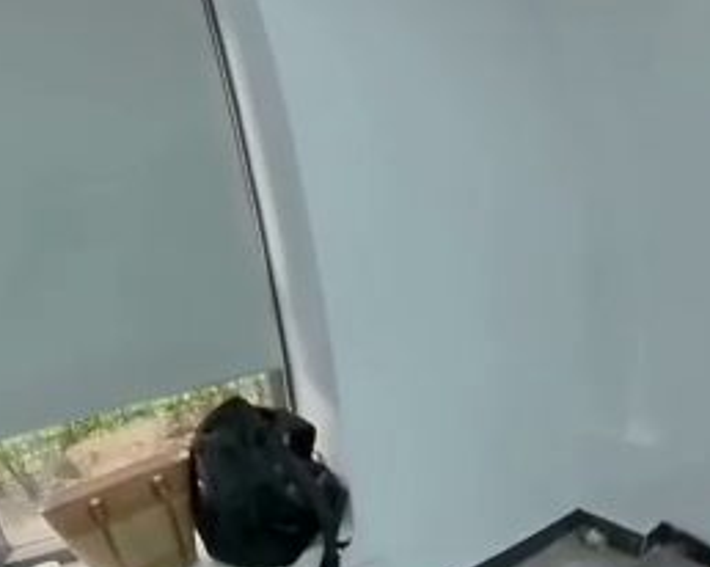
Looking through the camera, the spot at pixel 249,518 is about 654mm away.
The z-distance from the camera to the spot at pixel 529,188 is 1256mm.
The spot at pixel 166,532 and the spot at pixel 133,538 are 72mm apart.
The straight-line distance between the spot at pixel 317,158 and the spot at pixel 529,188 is 671mm.
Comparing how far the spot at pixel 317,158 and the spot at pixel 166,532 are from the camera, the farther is the spot at pixel 317,158.
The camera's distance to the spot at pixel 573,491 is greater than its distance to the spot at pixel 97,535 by 735mm.
